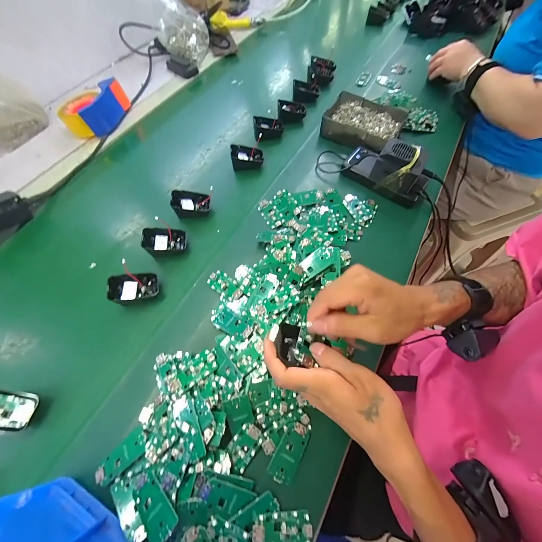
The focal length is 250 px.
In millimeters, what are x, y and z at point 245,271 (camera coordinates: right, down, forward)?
(-41, 0, 406)

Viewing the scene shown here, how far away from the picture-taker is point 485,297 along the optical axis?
0.964 ft

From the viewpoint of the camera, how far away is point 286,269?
39.1 cm

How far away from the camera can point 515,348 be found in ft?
0.93

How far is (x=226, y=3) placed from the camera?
89.3 cm

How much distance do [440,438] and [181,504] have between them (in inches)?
13.09

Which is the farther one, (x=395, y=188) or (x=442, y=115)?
(x=442, y=115)

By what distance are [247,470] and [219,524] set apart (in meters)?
0.05

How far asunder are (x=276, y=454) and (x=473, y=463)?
203mm

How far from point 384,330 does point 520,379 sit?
0.17m

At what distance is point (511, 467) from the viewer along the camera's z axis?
262mm

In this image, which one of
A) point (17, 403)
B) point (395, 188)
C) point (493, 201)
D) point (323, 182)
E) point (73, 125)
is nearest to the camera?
point (17, 403)

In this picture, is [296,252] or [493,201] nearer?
[296,252]

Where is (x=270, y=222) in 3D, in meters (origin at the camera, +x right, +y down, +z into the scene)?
(-0.001, -0.088, 0.461)

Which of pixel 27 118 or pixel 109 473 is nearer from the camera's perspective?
pixel 109 473

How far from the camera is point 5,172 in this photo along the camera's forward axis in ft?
1.82

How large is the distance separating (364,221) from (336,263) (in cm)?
12.5

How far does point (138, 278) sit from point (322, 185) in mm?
387

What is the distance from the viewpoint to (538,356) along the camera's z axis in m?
0.24

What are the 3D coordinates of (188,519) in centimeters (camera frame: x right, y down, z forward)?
(-8.6, 26.2, 26.7)

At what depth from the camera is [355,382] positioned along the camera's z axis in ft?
0.76

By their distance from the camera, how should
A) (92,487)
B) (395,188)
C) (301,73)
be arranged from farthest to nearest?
1. (301,73)
2. (395,188)
3. (92,487)

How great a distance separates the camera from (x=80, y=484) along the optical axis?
29.0 cm
